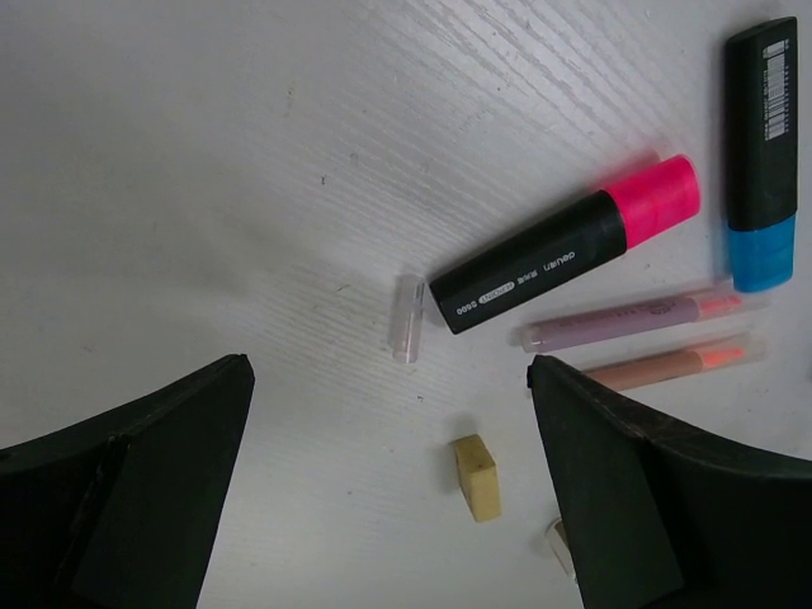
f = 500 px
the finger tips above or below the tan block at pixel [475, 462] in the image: above
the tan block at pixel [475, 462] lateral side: right
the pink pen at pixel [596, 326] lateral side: right
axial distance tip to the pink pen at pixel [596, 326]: 4.5 cm
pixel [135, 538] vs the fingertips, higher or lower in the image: lower
